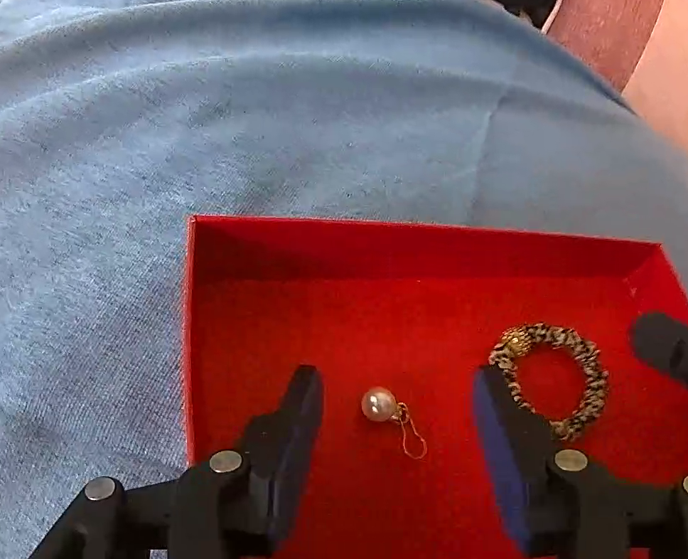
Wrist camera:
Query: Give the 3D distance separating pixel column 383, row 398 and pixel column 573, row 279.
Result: Roughly 13.1 centimeters in a straight line.
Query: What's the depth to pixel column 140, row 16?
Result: About 21.6 centimeters from the camera.
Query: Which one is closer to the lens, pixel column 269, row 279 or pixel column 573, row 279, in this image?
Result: Pixel column 269, row 279 sits closer.
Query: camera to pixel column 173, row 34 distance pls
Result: Depth: 22.1 centimeters.
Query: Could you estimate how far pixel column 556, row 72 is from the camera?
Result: I'd say 36.0 centimeters.
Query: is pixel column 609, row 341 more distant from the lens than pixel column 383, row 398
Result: Yes.
